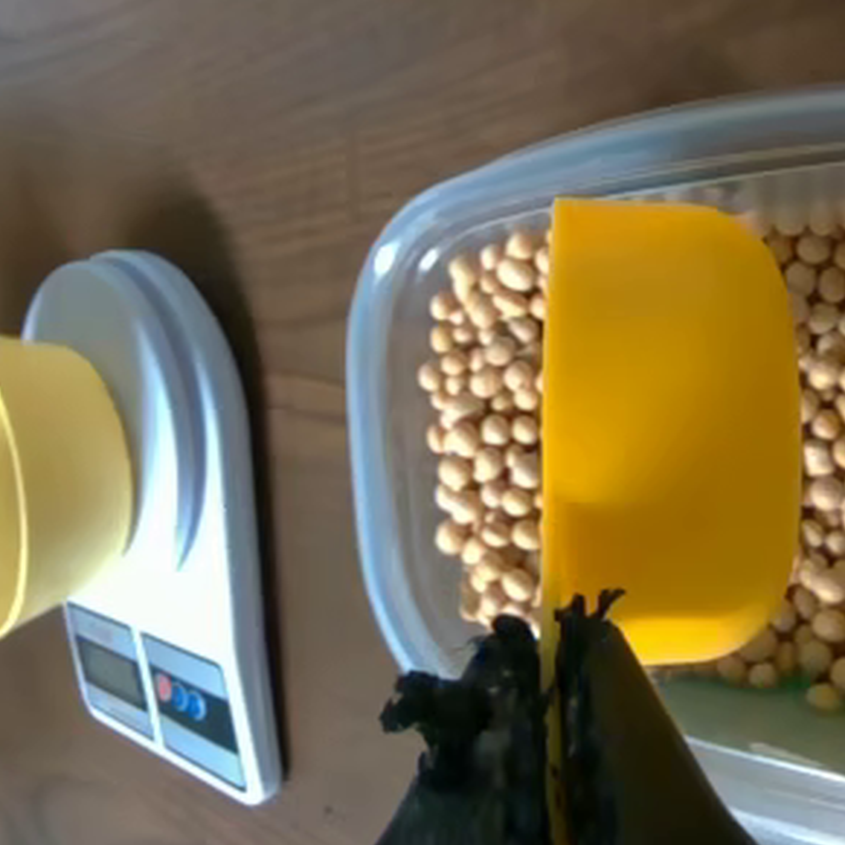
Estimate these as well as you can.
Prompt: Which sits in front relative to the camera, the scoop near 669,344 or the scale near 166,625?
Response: The scoop is closer to the camera.

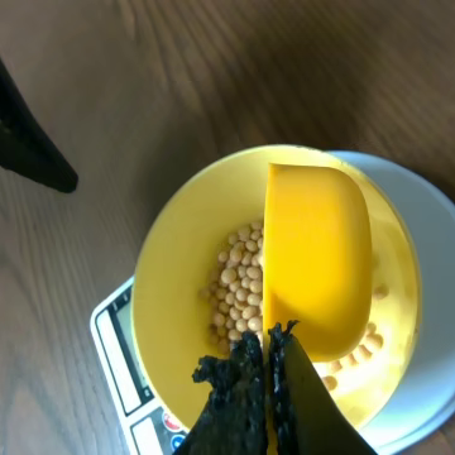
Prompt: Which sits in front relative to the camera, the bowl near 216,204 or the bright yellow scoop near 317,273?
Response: The bright yellow scoop is closer to the camera.

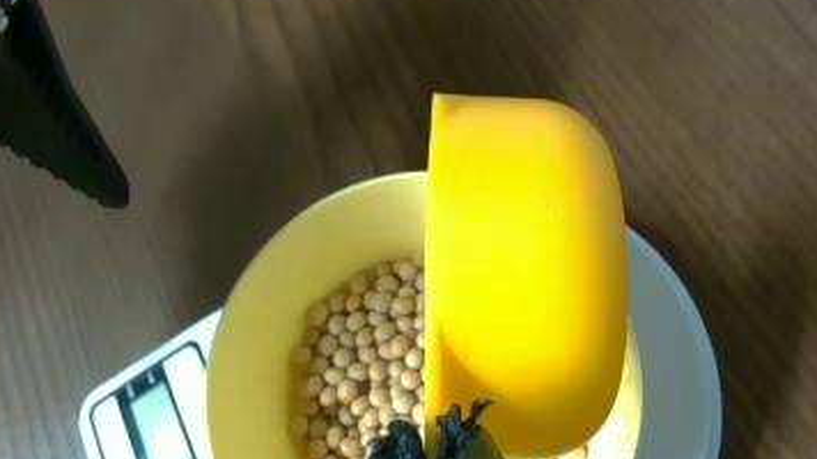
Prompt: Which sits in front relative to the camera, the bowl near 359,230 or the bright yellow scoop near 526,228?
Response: The bright yellow scoop is closer to the camera.

